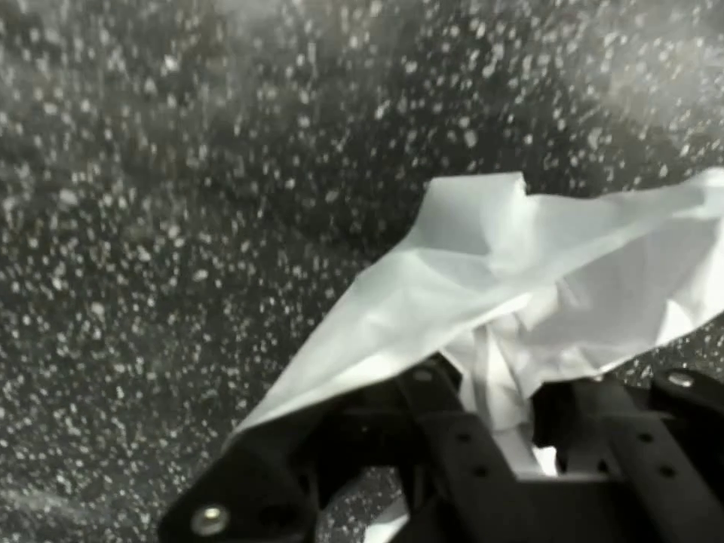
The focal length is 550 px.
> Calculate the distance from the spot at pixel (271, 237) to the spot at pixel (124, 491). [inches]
4.3
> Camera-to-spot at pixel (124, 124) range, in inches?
5.7
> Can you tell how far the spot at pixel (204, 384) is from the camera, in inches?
6.9
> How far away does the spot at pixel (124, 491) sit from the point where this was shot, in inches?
7.7
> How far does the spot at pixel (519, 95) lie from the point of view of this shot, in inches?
5.5
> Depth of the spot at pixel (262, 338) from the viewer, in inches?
6.7
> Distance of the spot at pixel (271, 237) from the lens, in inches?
6.1
